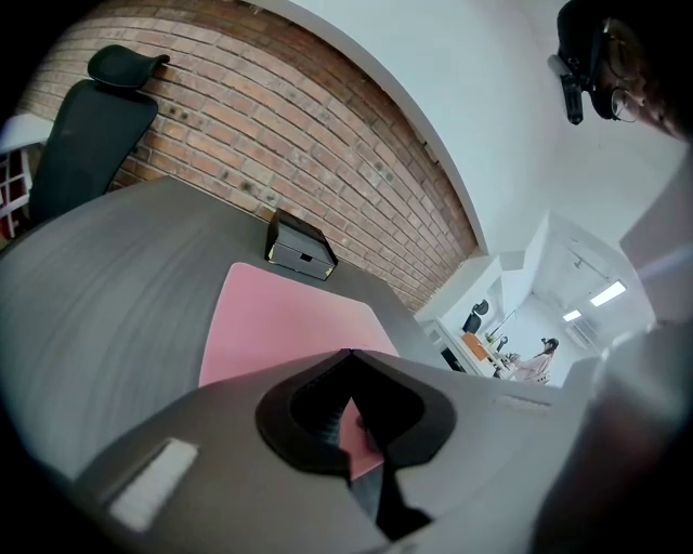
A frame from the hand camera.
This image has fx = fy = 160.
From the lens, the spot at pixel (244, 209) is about 0.53 metres away.
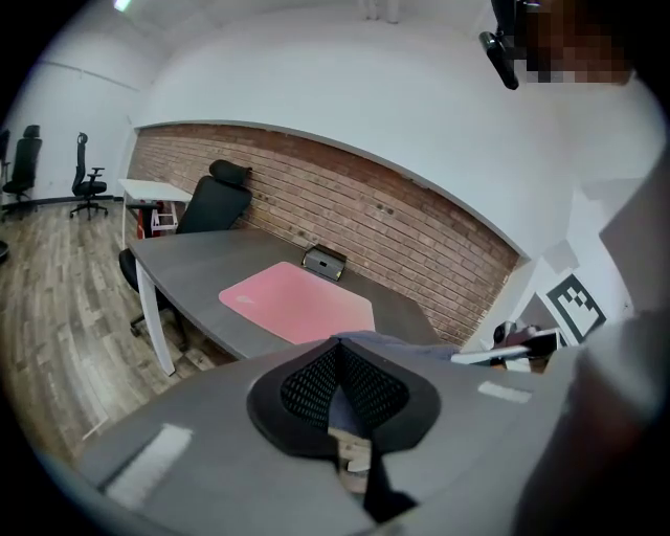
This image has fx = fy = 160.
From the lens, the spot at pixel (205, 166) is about 1.01 metres away.
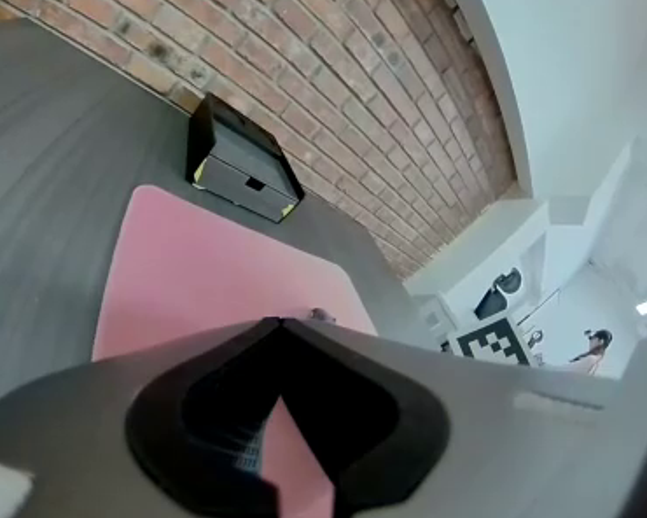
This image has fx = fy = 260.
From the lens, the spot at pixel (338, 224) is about 0.79 metres away.
